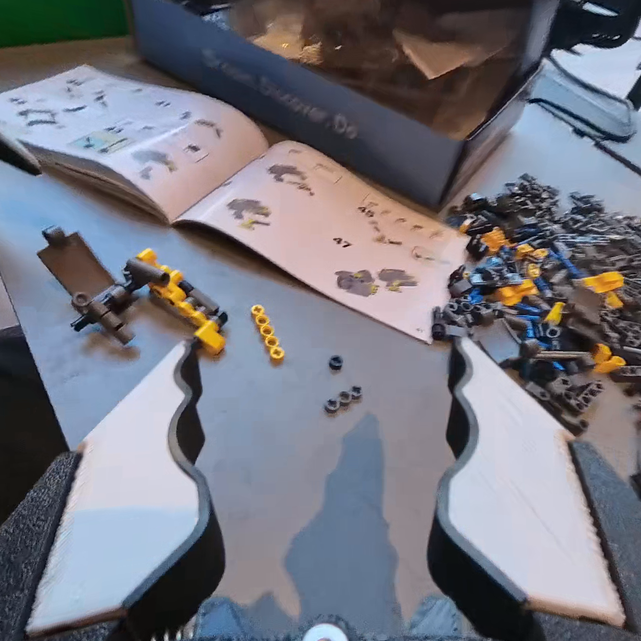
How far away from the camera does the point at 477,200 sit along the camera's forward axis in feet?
1.19

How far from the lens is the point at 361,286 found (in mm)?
275

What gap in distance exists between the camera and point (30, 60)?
0.40 m

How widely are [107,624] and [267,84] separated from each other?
0.39m

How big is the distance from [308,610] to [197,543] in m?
0.11

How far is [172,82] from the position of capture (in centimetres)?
42.2

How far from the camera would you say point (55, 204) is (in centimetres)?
28.2

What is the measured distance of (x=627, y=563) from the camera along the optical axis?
60 millimetres

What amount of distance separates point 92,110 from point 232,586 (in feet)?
1.14

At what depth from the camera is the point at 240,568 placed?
152mm

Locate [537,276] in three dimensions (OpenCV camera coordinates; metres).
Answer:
(0.160, -0.029, 0.313)

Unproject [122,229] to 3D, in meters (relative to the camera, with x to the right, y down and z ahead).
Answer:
(-0.123, -0.053, 0.276)

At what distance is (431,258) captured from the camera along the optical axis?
30.9cm

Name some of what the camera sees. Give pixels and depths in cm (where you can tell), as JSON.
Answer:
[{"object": "yellow beam", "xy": [267, 333], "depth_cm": 23.7}, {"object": "open instruction booklet", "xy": [207, 168], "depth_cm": 31.6}, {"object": "grey table", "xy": [261, 449], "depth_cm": 18.8}, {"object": "dark blue box", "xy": [316, 109], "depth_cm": 36.2}, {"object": "subassembly", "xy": [153, 293]}]
